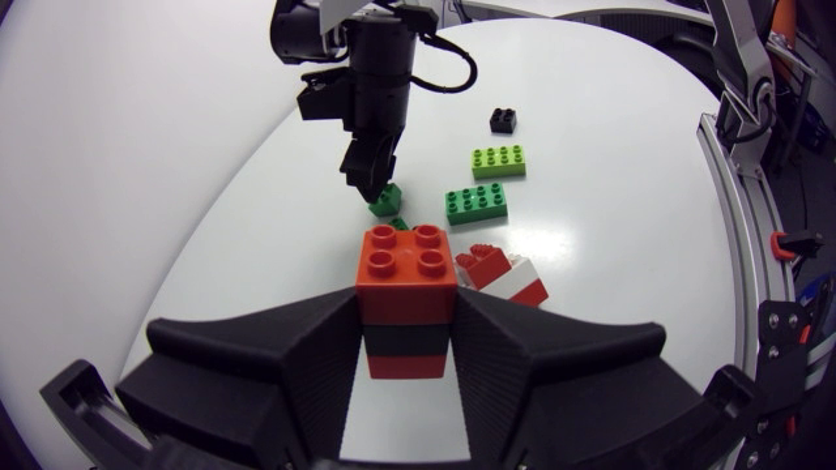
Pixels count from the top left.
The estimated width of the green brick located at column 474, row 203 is 3.5 centimeters.
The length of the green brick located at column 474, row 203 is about 6.1 centimeters.
